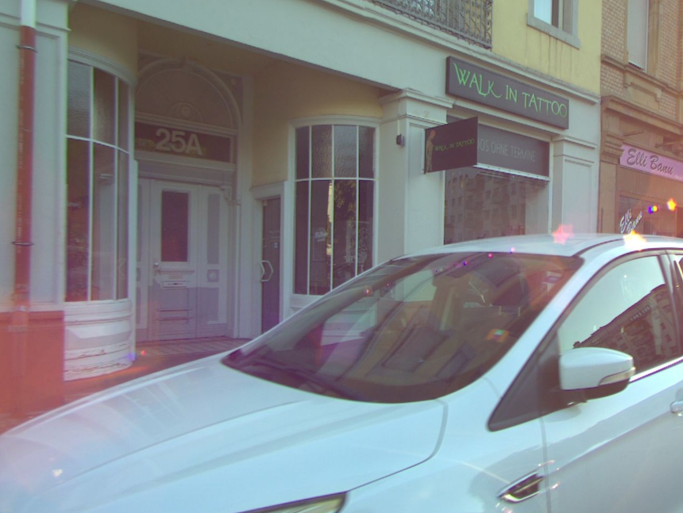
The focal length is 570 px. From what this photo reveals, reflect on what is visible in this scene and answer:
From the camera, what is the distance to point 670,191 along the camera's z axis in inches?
467

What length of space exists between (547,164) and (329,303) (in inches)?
326

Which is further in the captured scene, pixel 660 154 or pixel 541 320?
pixel 660 154

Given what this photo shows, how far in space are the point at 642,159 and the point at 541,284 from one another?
35.9ft

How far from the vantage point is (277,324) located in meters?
2.89

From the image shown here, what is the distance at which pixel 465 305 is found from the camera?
3528mm

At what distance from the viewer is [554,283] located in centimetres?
197

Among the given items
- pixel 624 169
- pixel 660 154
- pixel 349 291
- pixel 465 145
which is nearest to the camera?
pixel 349 291

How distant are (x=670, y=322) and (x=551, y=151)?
7271 mm

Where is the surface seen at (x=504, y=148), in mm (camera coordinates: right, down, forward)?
(2692, -1719, 9222)

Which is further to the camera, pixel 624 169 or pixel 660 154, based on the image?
pixel 660 154

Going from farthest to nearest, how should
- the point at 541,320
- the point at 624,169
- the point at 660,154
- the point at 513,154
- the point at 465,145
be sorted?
the point at 660,154
the point at 624,169
the point at 513,154
the point at 465,145
the point at 541,320

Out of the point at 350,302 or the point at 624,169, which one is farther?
the point at 624,169

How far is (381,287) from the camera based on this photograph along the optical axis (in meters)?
2.99

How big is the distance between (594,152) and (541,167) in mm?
1365

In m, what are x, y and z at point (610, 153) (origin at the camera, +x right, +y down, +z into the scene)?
(5.20, -1.91, 10.53)

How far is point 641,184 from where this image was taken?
11202 mm

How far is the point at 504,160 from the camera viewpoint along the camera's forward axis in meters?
9.15

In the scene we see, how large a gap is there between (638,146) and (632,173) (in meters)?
0.74

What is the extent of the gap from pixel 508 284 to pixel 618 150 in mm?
10025

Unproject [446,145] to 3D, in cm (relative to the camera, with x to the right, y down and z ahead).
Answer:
(142, -143, 754)

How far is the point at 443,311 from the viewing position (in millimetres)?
3484

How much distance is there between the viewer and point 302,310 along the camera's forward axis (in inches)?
116
